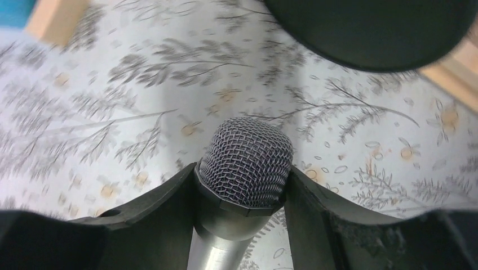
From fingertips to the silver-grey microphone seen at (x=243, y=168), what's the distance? 3.2 centimeters.
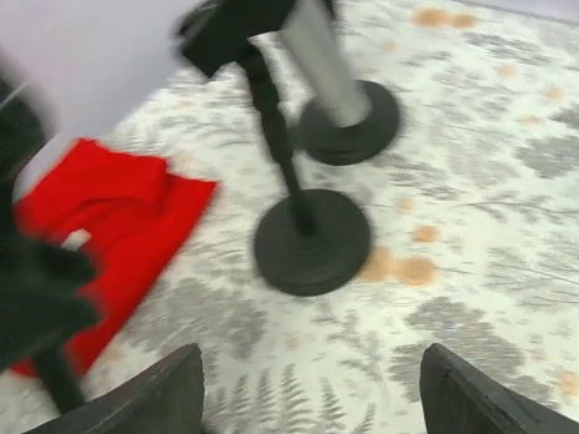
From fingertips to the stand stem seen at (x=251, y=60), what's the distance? 23.4 centimeters.
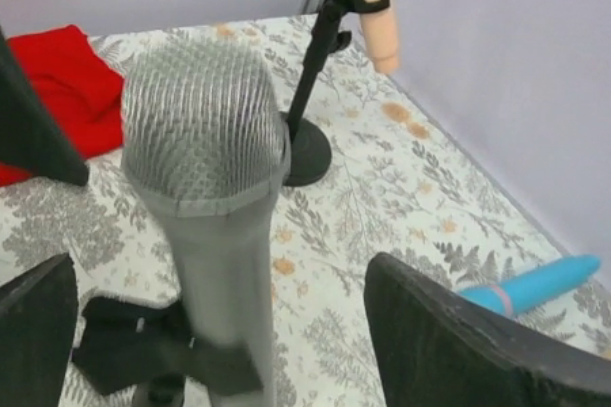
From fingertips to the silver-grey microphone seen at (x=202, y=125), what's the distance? 3.6 centimeters.
